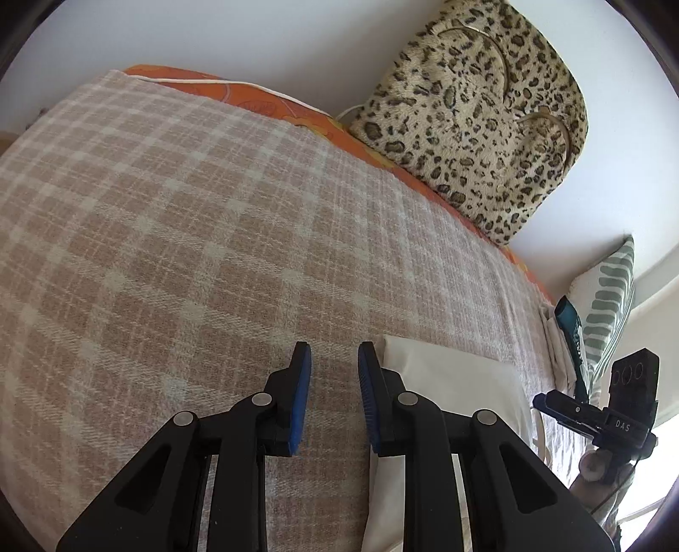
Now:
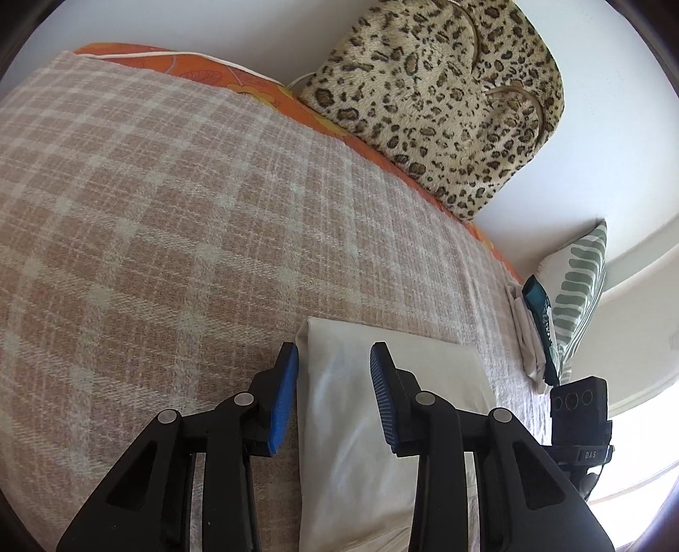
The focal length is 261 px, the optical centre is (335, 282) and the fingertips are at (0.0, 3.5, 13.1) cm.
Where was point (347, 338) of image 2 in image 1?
[396, 351]
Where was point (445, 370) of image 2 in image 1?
[490, 385]
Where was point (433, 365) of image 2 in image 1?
[478, 379]
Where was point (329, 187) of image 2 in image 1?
[387, 218]
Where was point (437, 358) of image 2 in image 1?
[482, 373]
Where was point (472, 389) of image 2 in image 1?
[514, 405]
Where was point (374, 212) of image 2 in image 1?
[425, 242]
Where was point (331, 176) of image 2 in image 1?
[387, 208]
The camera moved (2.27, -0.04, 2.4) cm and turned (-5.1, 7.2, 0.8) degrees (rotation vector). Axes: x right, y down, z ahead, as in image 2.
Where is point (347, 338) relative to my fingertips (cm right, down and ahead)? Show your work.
Match in image 1: (396, 351)
Lens distortion: too large to triangulate
Depth ~ 14.0 cm
Right of the camera = (x - centre x) * depth / focal length = (347 - 335) * 14.0 / 261 = 0.6 cm
Down from the camera = (y - centre y) * depth / focal length = (338 - 282) * 14.0 / 261 = 3.0 cm
Offset = (right, down, depth) - fingertips = (0.6, 3.0, 14.0) - (0.0, 3.5, 13.1) = (0.6, -0.5, 0.9) cm
Between the fingers? maybe
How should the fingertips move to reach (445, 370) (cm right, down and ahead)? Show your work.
Match in image 1: (490, 385)
Lens distortion: too large to triangulate
Depth ~ 18.2 cm
Right of the camera ~ 8.6 cm
Down from the camera ~ 6.8 cm
Offset = (right, down, depth) - fingertips = (8.6, 6.8, 18.2) - (0.0, 3.5, 13.1) = (8.6, 3.3, 5.1) cm
Between the fingers? no
